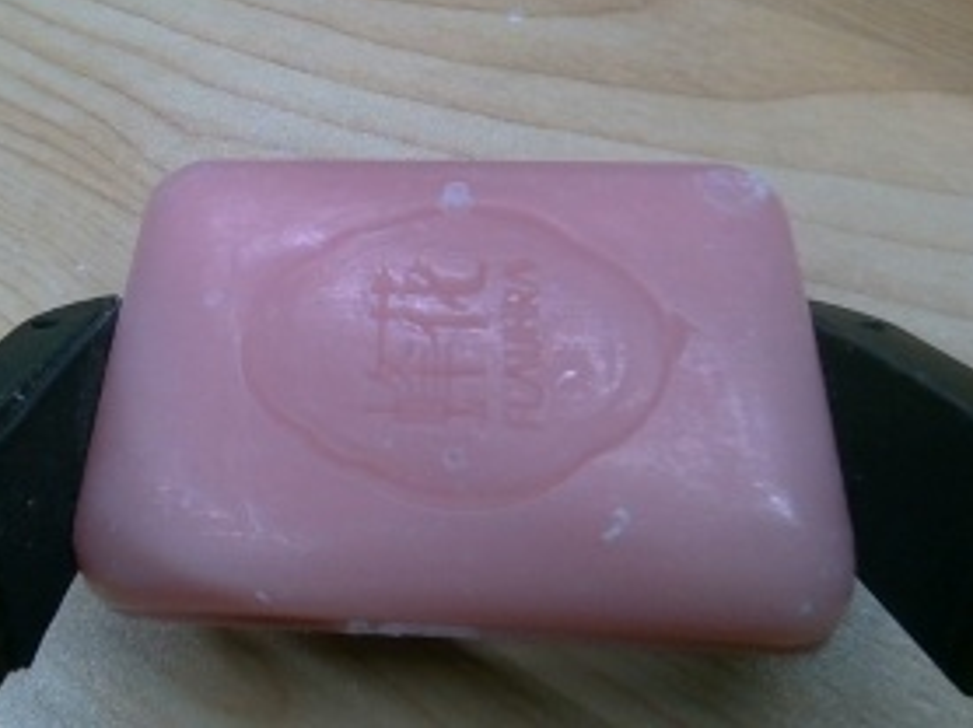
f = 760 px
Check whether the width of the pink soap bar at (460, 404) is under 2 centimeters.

No.

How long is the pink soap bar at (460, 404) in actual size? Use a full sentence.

The span of the pink soap bar at (460, 404) along its longest direction is 7.0 centimeters.

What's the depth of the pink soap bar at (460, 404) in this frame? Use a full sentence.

The camera's distance to the pink soap bar at (460, 404) comes out to 7.1 centimeters.

